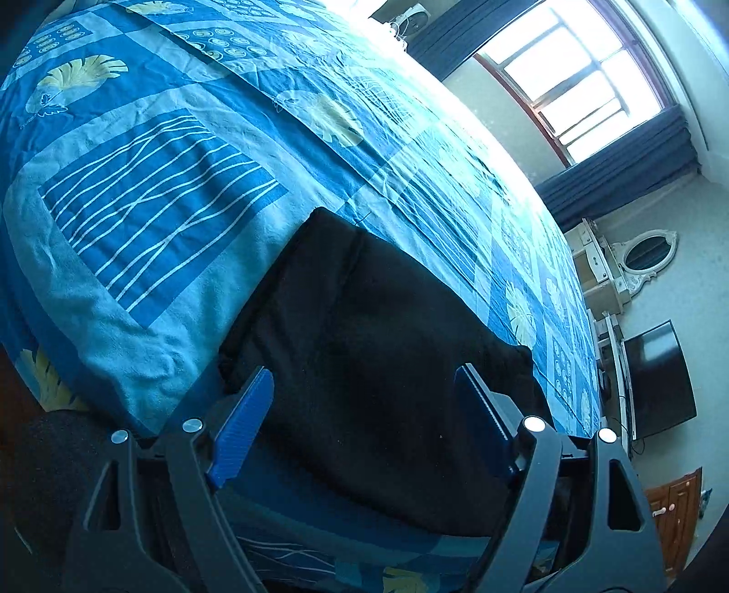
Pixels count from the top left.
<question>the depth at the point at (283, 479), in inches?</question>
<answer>4.9 in</answer>
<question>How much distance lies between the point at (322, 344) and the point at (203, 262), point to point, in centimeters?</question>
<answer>9.0 cm</answer>
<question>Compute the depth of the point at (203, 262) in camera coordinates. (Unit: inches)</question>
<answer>6.0 in</answer>
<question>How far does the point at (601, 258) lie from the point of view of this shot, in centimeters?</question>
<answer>189.1 cm</answer>
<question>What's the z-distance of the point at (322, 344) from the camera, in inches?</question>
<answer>6.5 in</answer>
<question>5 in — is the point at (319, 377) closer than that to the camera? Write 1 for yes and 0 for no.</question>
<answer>0</answer>
